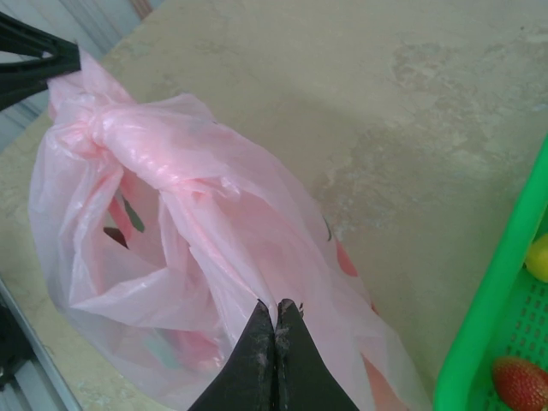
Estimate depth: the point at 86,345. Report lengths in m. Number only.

0.372

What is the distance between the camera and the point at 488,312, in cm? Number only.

20.9

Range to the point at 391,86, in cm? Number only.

42.0

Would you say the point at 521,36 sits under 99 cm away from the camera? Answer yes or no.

Yes

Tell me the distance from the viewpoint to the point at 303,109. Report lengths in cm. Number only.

43.9

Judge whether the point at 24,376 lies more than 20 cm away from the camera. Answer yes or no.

Yes

